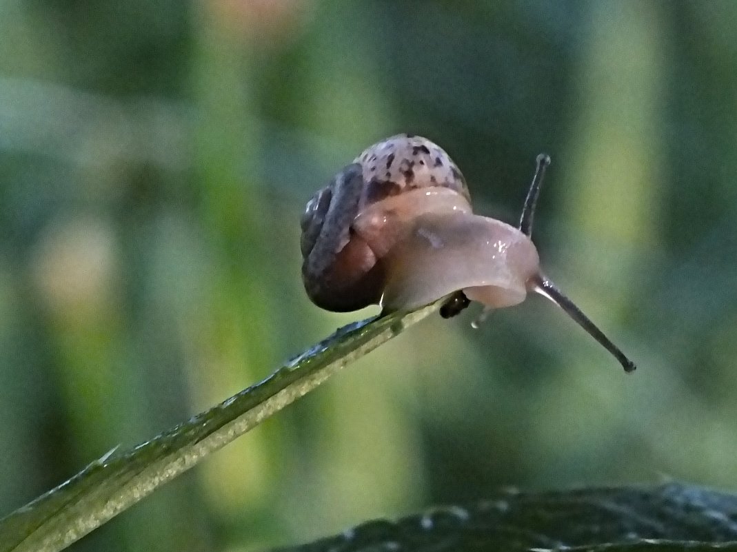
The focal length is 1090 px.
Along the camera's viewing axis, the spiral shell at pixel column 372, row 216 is 61 millimeters out.
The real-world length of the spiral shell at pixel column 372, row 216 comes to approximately 11 millimeters.
